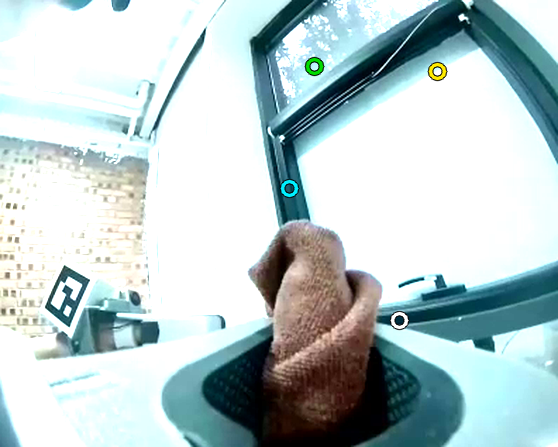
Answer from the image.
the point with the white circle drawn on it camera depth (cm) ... 50
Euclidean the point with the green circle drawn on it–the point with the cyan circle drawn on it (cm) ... 63
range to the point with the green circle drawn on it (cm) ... 87
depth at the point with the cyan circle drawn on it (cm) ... 83
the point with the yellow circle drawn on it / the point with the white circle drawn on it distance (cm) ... 79
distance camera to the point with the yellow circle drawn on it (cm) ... 46
